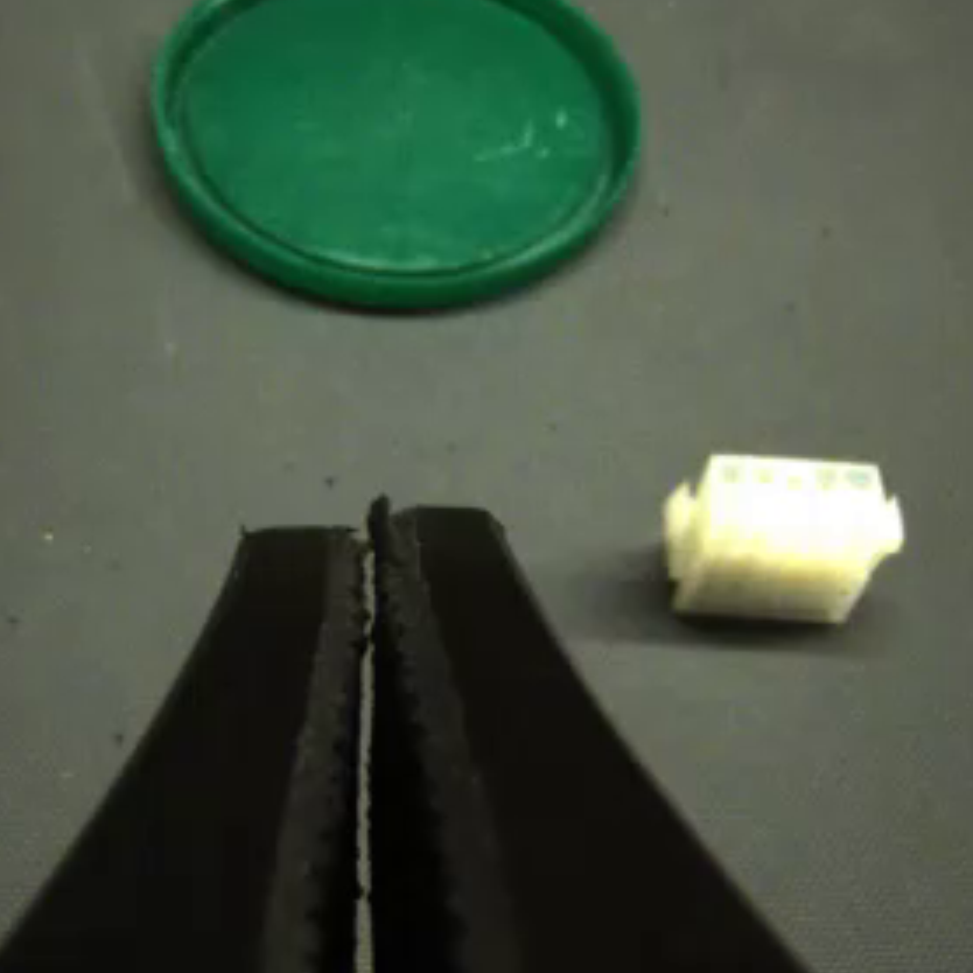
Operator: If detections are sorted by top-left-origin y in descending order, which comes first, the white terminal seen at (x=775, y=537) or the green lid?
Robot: the white terminal
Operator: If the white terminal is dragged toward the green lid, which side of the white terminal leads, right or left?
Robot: left
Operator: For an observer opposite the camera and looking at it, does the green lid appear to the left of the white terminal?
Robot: no
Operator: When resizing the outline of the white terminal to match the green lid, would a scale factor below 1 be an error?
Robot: yes
